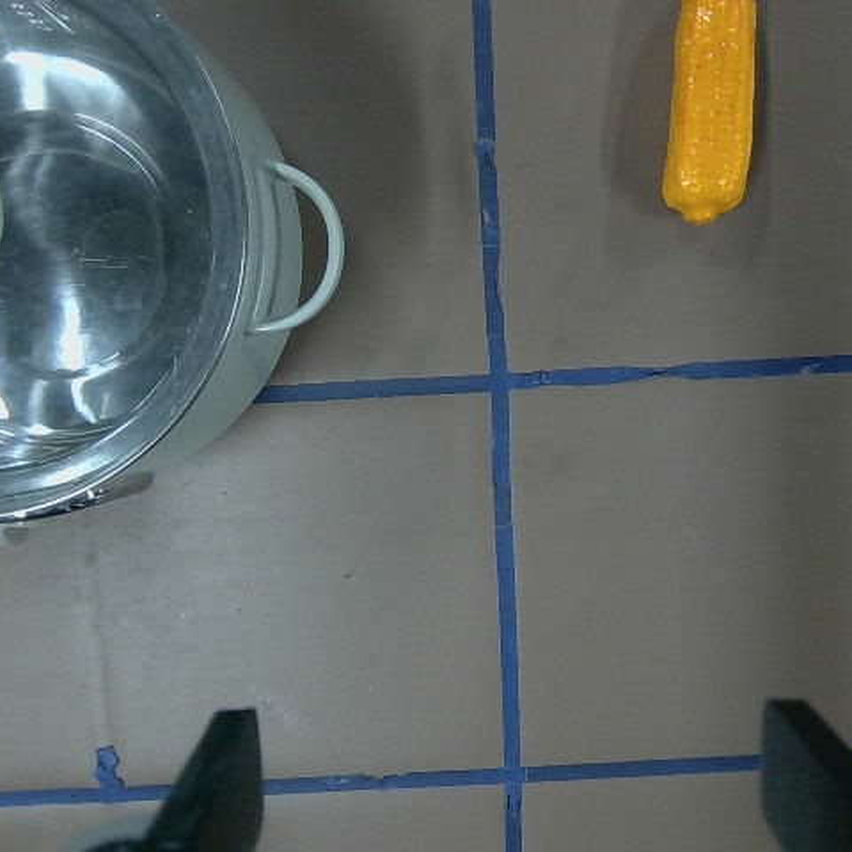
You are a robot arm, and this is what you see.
1. how far should the hand go to the side and up or down to be in front of the corn
Give it in centimetres.
12.2 to the right, then 19.5 up
